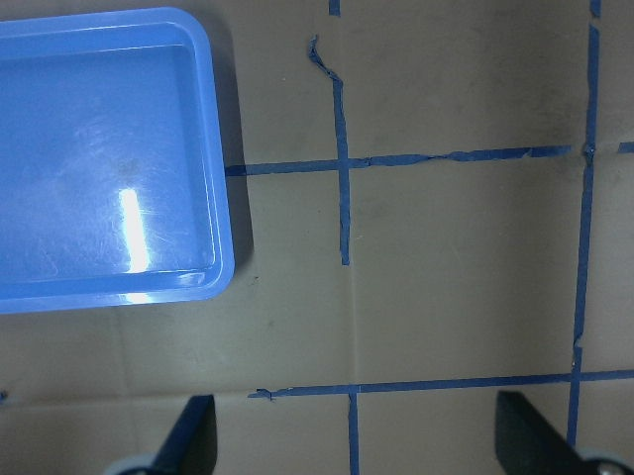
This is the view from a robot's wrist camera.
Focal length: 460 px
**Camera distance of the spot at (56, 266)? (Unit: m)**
Estimated at 0.470 m.

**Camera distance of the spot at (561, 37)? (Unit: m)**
Estimated at 0.424 m.

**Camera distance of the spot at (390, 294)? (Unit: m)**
Estimated at 0.475 m.

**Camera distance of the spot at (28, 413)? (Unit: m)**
Estimated at 0.506 m.

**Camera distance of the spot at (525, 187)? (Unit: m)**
Estimated at 0.452 m.

